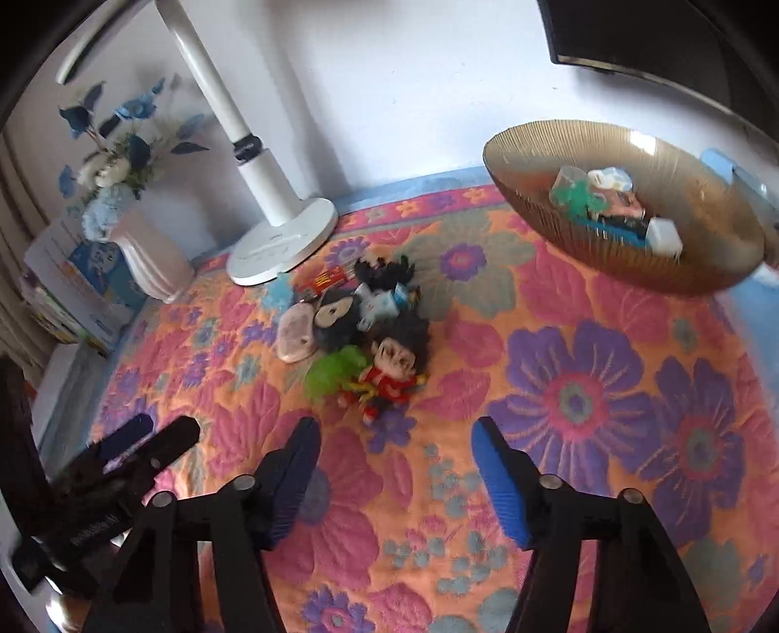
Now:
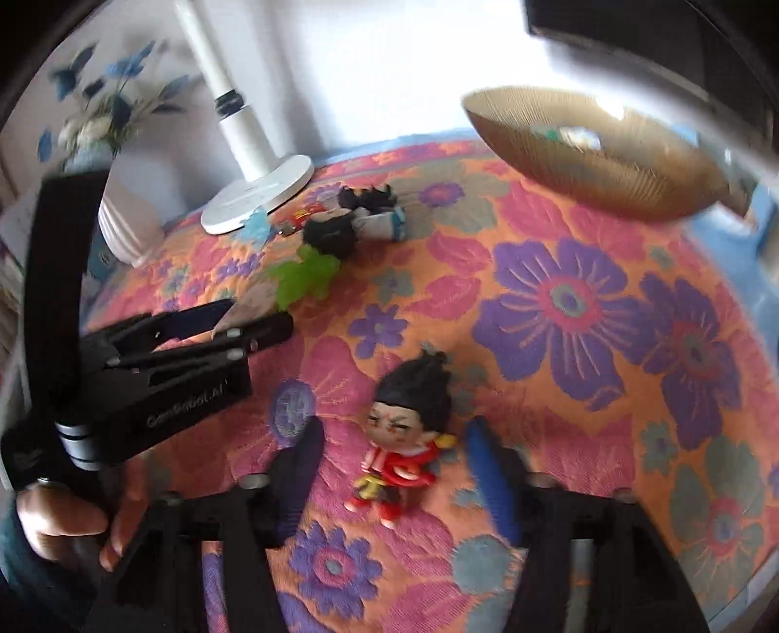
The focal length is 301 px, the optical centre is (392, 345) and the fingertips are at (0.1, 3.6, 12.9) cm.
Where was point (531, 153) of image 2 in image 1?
[553, 229]
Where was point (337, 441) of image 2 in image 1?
[348, 525]
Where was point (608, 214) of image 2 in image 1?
[635, 285]
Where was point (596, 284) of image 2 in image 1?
[609, 380]
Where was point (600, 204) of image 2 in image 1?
[625, 276]
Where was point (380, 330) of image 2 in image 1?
[390, 427]
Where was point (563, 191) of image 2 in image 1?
[585, 262]
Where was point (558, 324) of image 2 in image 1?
[559, 431]
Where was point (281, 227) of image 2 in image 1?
[302, 295]
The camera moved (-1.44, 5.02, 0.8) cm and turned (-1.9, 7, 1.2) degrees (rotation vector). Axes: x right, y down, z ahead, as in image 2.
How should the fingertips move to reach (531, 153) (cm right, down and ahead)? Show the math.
In image 1: (553, 229)
Lens distortion: too large to triangulate
Depth ~ 15.4 cm
Right of the camera ~ 9.2 cm
Down from the camera ~ -12.7 cm
From the fingertips = (right, down, depth) - fingertips = (9.2, -12.7, 15.4) - (0.1, 3.6, 12.9) = (9.1, -16.3, 2.5) cm
Would closing now pinch that exact spot? no
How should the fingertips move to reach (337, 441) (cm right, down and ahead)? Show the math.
In image 1: (348, 525)
Lens distortion: too large to triangulate
Depth ~ 13.2 cm
Right of the camera ~ -2.5 cm
Down from the camera ~ 4.4 cm
From the fingertips = (right, down, depth) - fingertips = (-2.5, 4.4, 13.2) - (0.1, 3.6, 12.9) = (-2.6, 0.8, 0.3) cm
Would closing now pinch that exact spot? maybe
